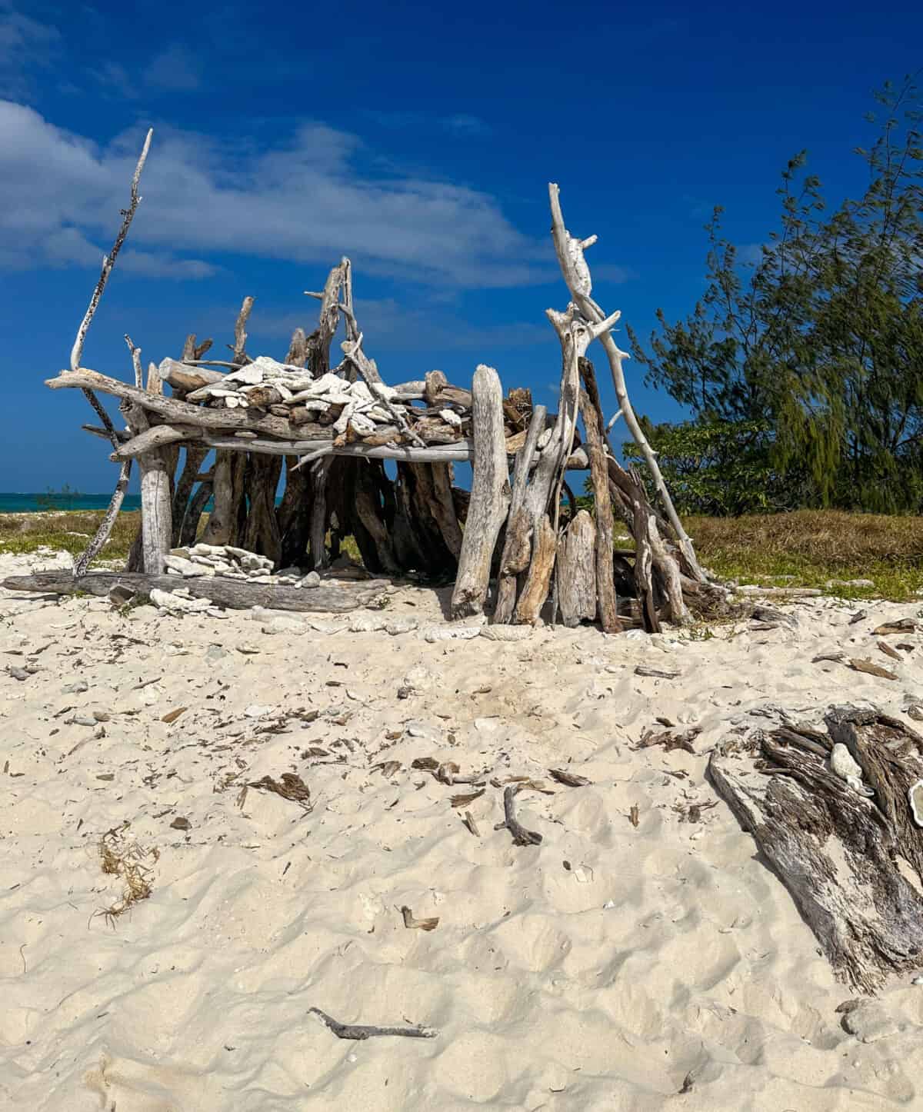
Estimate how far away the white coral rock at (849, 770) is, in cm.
476.6
